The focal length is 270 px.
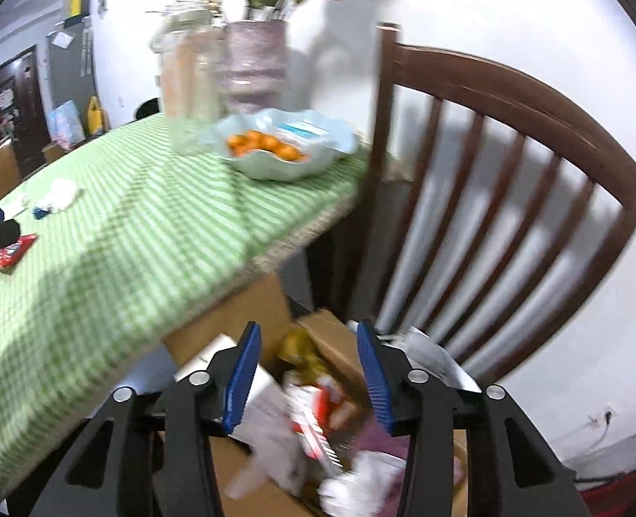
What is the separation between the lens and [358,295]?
0.51m

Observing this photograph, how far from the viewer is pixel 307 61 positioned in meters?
0.45

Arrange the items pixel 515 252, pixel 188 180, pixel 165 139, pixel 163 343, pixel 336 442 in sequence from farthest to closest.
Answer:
1. pixel 165 139
2. pixel 188 180
3. pixel 515 252
4. pixel 336 442
5. pixel 163 343

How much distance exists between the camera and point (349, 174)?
1.239 feet

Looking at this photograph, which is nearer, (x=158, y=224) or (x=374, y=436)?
(x=374, y=436)

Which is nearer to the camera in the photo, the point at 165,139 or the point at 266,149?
the point at 266,149

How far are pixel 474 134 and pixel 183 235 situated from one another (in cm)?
35.5

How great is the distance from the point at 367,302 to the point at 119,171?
54.5 cm

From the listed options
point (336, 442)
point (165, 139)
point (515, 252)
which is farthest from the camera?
point (165, 139)

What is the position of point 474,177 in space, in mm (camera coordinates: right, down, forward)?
(206, -107, 297)

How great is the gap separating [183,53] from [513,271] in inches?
23.75

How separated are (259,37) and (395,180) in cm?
35.7

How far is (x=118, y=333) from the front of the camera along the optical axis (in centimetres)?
17.0

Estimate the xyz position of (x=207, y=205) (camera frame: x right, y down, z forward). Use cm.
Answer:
(-13.4, -6.5, 30.1)

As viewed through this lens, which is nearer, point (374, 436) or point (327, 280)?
point (374, 436)

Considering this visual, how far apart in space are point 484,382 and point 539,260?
25.1 centimetres

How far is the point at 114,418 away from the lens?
0.156 feet

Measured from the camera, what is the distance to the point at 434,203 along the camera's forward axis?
0.39 m

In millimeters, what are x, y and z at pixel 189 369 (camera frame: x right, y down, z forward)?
(-124, 108, 222)

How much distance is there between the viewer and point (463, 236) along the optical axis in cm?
34.7

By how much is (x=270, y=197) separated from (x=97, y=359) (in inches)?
10.22

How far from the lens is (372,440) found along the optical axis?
0.766 feet

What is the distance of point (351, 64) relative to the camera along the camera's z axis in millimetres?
402
